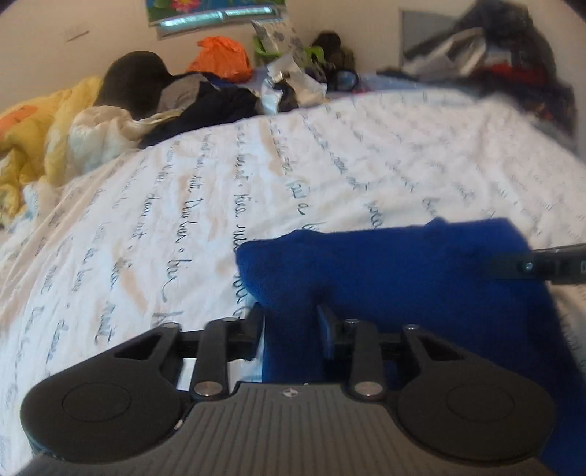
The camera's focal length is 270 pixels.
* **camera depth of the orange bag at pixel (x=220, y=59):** 106.9 cm
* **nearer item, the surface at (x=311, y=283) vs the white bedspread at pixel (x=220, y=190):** the surface at (x=311, y=283)
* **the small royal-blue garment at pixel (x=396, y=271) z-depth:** 16.4 cm
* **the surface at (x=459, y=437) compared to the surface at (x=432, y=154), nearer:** the surface at (x=459, y=437)
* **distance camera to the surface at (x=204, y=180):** 34.6 cm
